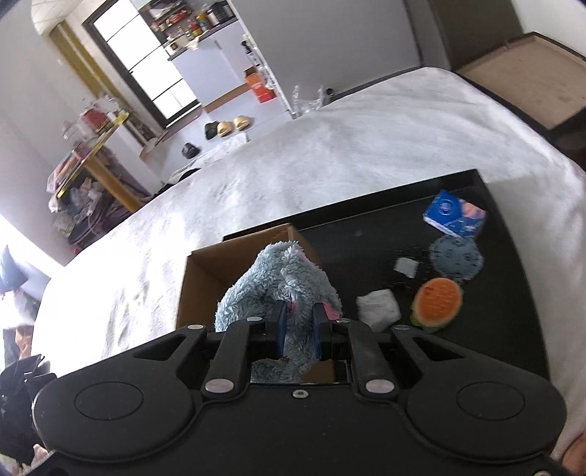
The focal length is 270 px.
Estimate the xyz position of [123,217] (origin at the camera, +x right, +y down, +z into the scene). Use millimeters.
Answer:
(-948, -136, 1251)

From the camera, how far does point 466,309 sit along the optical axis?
24.0cm

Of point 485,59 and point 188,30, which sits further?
point 188,30

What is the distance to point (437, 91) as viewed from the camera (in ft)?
1.495

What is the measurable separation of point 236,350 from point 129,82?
330.6cm

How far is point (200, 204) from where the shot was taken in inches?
22.95

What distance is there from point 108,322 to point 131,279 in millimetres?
122

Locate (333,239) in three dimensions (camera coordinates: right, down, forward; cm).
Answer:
(4.5, -0.4, 36.1)

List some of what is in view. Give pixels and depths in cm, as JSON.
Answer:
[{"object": "white wad", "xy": [379, 308], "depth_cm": 26.3}, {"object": "blue plush toy", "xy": [282, 286], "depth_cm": 13.7}, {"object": "blue packet", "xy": [456, 216], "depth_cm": 27.9}, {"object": "black tray", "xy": [366, 234], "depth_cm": 34.3}, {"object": "watermelon-slice toy", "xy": [438, 300], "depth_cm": 23.7}]

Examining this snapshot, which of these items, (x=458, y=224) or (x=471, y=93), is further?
(x=471, y=93)

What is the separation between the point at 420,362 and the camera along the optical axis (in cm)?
6.8

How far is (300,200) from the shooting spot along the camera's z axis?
450 millimetres

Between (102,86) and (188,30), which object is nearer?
(188,30)

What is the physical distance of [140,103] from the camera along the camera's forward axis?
93.60 inches

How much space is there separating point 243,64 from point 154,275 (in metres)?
2.247

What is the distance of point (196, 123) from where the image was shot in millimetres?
2315

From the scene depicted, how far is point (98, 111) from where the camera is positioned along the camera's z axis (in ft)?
2.511

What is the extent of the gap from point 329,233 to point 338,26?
130.8cm
